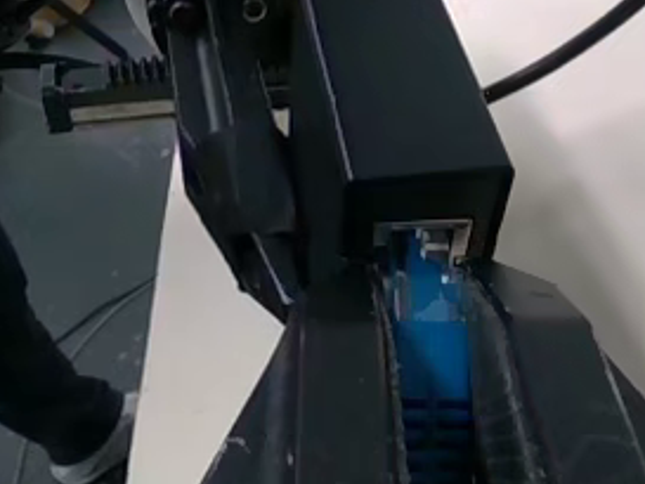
Point (x=98, y=76) and point (x=353, y=102): which of them is farther from the lens? -> Point (x=98, y=76), by depth.
Compared with point (x=407, y=15), is point (x=561, y=378) farther from the camera? -> No
What's the distance from my viewpoint to point (x=563, y=258)? -> It's about 26.6 centimeters away.
What's the camera depth reading for point (x=561, y=308)? -> 8.0 centimeters or so.
What is the depth value of point (x=523, y=435)? -> Roughly 6.6 centimeters.
Measure how far point (x=561, y=308) and point (x=563, y=258) are from each other. -> approx 19.2 centimeters
